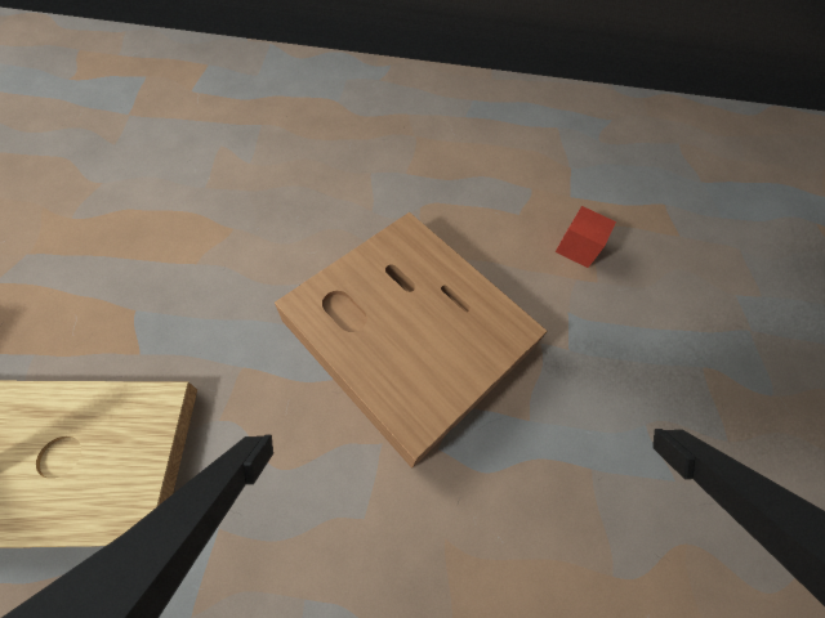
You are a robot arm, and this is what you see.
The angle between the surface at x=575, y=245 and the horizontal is 90°.
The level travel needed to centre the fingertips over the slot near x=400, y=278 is 5.4 inches.
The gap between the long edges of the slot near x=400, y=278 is 0.4 inches.
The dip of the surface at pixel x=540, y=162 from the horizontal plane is 0°.
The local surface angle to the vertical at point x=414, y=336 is 90°.
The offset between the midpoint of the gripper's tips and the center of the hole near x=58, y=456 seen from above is 8.0 inches.
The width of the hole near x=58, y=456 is 0.9 inches.
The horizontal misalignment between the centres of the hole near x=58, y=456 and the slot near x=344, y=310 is 7.0 inches.
